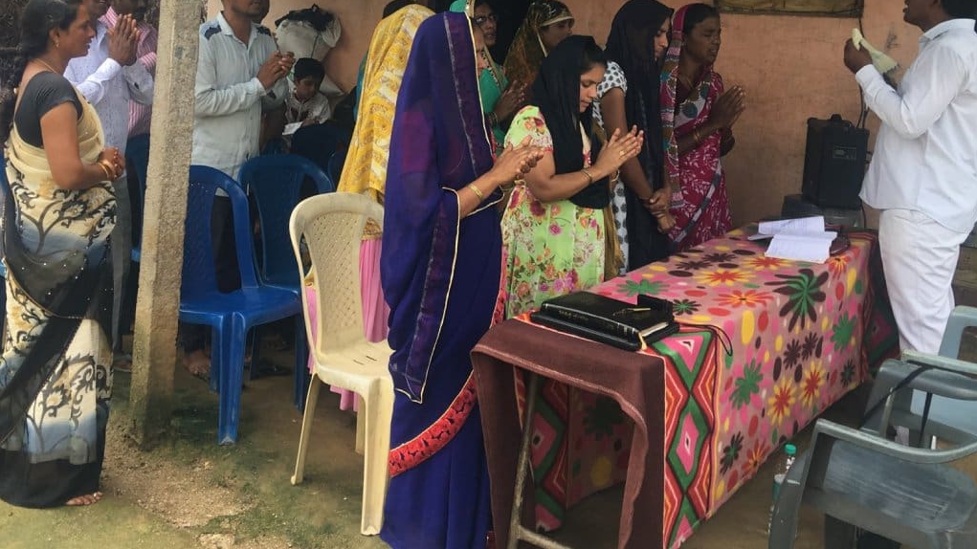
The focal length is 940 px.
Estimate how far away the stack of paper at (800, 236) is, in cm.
371.9
